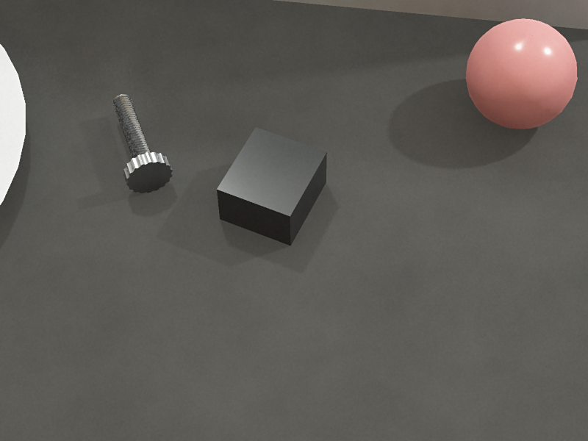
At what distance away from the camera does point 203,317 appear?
549 mm

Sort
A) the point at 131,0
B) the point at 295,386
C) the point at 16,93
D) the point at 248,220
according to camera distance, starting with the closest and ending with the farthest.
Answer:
the point at 295,386 → the point at 248,220 → the point at 16,93 → the point at 131,0

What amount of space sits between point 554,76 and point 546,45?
1.6 cm

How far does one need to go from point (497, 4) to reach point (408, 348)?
0.733 ft

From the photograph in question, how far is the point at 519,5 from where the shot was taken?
2.135 feet

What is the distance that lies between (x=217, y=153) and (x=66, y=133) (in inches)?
3.24

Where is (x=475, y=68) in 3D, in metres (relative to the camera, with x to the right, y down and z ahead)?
(0.092, -0.077, 0.588)

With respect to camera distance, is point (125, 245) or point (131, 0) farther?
point (131, 0)

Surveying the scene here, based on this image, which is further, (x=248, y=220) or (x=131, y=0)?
(x=131, y=0)

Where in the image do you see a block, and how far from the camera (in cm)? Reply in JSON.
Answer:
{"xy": [272, 186], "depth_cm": 56.3}

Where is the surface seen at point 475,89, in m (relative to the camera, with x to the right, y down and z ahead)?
(0.093, -0.067, 0.590)

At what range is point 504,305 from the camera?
551 millimetres

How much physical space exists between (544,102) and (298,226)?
138 mm

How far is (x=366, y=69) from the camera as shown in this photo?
641 millimetres

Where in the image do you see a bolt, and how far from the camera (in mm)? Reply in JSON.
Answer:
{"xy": [143, 162], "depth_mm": 574}

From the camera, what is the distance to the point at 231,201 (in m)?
0.564

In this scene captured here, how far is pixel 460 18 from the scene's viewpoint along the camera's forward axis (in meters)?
0.664

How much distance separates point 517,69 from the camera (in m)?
0.572

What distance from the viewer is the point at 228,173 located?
568 mm
